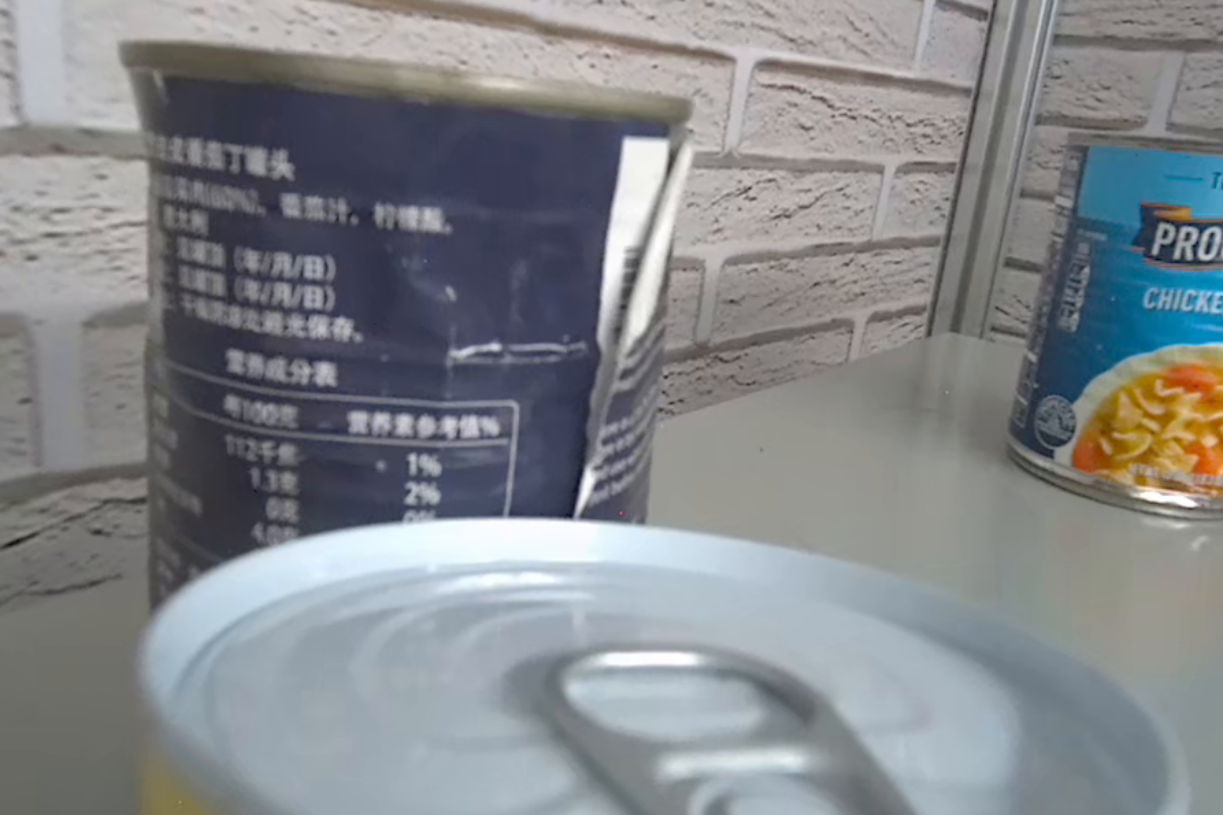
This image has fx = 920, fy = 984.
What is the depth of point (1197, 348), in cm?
29.7
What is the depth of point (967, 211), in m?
0.660
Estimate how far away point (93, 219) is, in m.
0.267
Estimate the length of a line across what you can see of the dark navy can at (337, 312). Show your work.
Actual size ≈ 6.7 cm
Opposite edges: (148, 322), (668, 296)
Apparent size = √((668 - 148)² + (322 - 296)²) = 521 px
